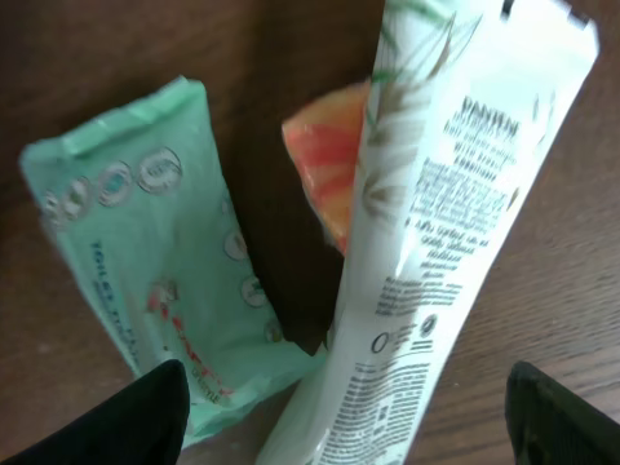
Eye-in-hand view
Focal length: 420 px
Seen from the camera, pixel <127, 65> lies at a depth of 0.173 m.
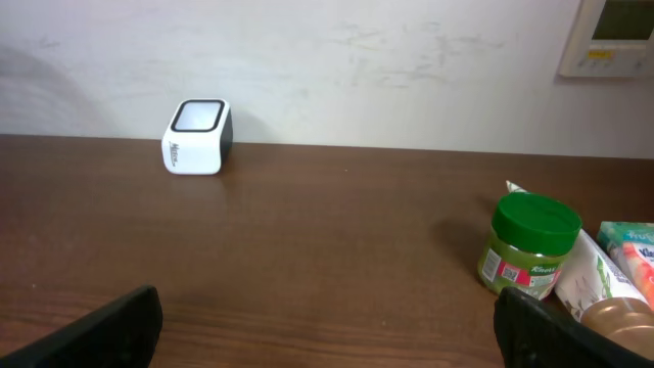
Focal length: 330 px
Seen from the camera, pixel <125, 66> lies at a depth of 0.596 m.
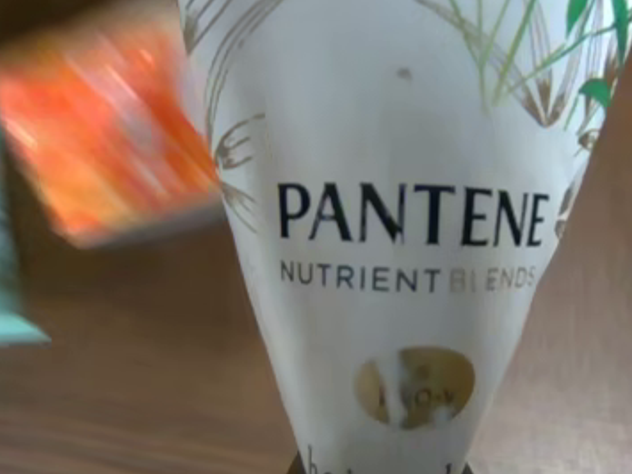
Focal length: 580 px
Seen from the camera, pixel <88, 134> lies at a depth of 0.165 m.
